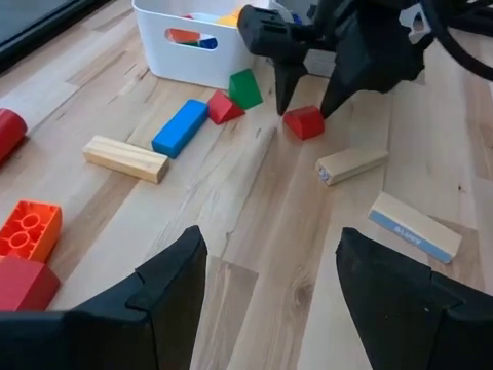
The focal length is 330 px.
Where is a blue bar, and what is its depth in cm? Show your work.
Pixel: (181, 125)
Edges: (169, 119), (192, 137)
Size in pixels = √((192 − 169)² + (137 − 119)²) = 29 px
True size ≈ 2.9 cm
Distance from the camera = focal length × true size ÷ size in pixels = 330 × 2.9 ÷ 29 = 33.0 cm
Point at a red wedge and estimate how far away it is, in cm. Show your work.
Pixel: (223, 106)
Edges: (209, 99), (231, 119)
Size in pixels = √((231 − 209)² + (119 − 99)²) = 30 px
True size ≈ 3.3 cm
Distance from the camera = focal length × true size ÷ size in pixels = 330 × 3.3 ÷ 30 = 36.3 cm
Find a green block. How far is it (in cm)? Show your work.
Pixel: (243, 87)
Edges: (236, 72), (250, 107)
Size in pixels = √((250 − 236)² + (107 − 72)²) = 38 px
True size ≈ 4.3 cm
Distance from the camera = focal length × true size ÷ size in pixels = 330 × 4.3 ÷ 38 = 37.3 cm
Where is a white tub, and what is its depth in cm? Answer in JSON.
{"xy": [190, 41], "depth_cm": 38.0}
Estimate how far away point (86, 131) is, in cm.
34.3
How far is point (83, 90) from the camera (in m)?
0.382
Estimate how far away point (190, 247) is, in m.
0.089
